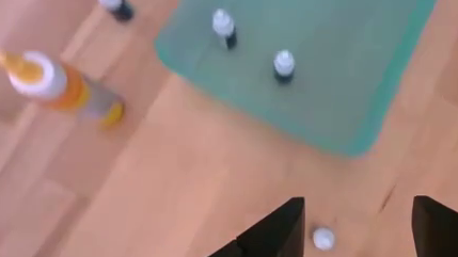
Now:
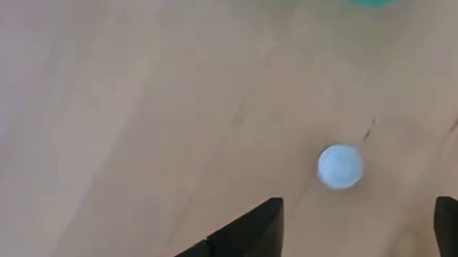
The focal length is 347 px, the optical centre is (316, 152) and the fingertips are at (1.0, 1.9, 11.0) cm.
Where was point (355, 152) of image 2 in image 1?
[330, 230]
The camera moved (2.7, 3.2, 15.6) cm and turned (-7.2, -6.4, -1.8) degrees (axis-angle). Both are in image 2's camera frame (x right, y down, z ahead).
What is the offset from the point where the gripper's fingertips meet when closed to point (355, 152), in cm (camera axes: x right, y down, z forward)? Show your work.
In image 1: (330, 230)
Lens distortion: small
Without the rotation = (330, 230) rotated by (7.2, 6.4, 1.8) degrees = (367, 187)
Disparity in y = 187 - 152 = 35 px
Pixels from centre = 187 - 152 = 35 px
Depth = (focal length * move down - pixels from centre * move ahead) / disparity = (347 * 3.2 - 35 * 15.6) / 35 = (1110.4 - 546) / 35 = 564.4 / 35 = 16.1 cm
Right of the camera = (x - centre x) * depth / focal length = (355 - 316) * 16.1 / 347 = 1.8 cm
Down from the camera = (y - centre y) * depth / focal length = (152 - 152) * 16.1 / 347 = 0.0 cm
From the fingertips = (right, down, depth) - fingertips = (1.8, 0.0, 16.1) - (1.0, 1.9, 11.0) = (0.8, -1.9, 5.1) cm
Between the fingers? no
